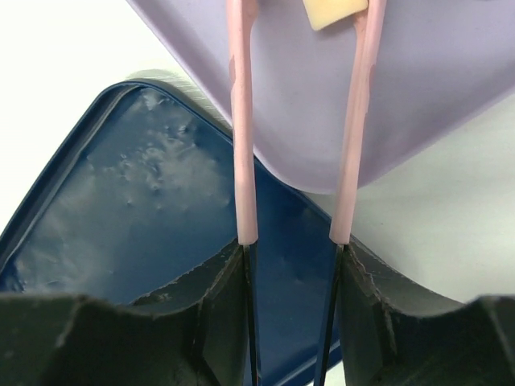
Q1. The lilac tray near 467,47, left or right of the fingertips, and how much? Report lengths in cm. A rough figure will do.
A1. right by 7 centimeters

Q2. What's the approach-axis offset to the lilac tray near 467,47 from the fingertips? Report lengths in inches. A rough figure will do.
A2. 2 inches

